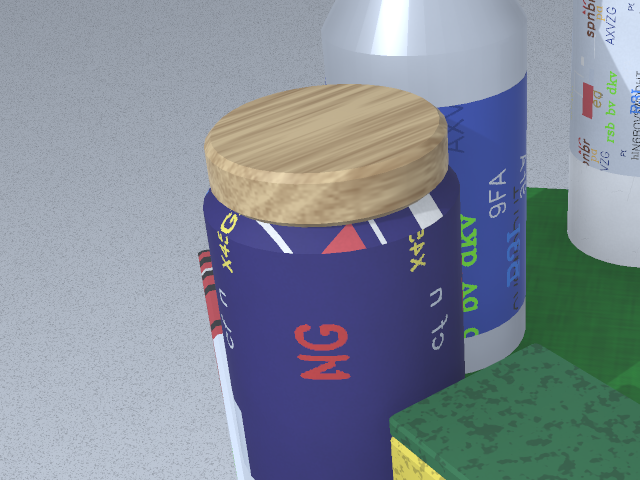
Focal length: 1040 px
* **depth to the jar near x=333, y=273 (mm):** 262
* **lens-to-point x=583, y=137 distance (mm):** 409
* **distance from camera to point x=290, y=295 (mm):** 267
* **camera depth of point x=348, y=193 (mm):** 255
* **point x=521, y=324 distance to camera (mm):** 376
* **camera range to point x=143, y=399 (mm):** 1450
* **point x=128, y=27 z-depth (mm):** 3088
* **point x=416, y=97 range from camera (mm):** 293
